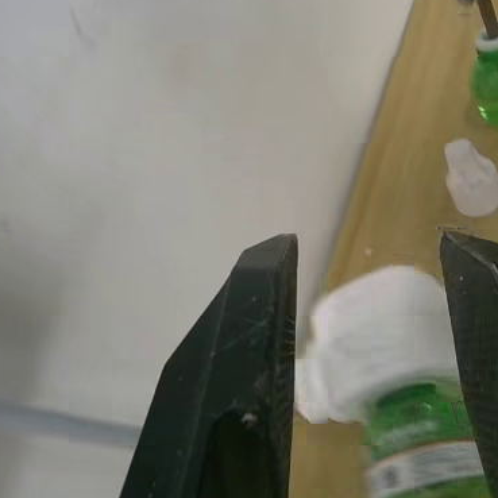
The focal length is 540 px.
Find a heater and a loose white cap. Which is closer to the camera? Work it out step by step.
Heater: at (375, 336), depth ≈ 21.6 cm
Loose white cap: at (474, 177), depth ≈ 27.9 cm
Depths: 21.6 < 27.9
Closer: heater
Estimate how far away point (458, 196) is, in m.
0.29
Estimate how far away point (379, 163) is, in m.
0.36
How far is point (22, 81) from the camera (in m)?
0.19
